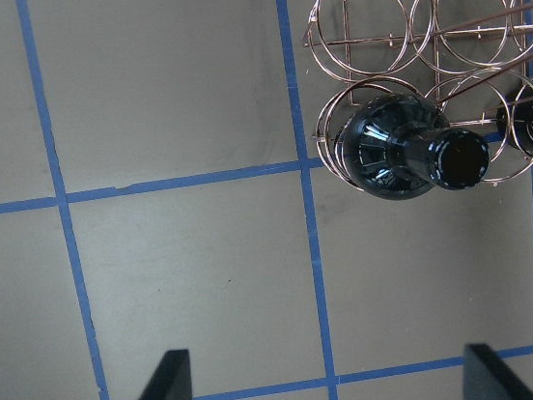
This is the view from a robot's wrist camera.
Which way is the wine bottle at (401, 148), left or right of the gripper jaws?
right
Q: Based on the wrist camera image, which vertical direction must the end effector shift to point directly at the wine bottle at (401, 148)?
up
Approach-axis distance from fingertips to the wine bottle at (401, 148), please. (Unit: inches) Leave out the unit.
4.1
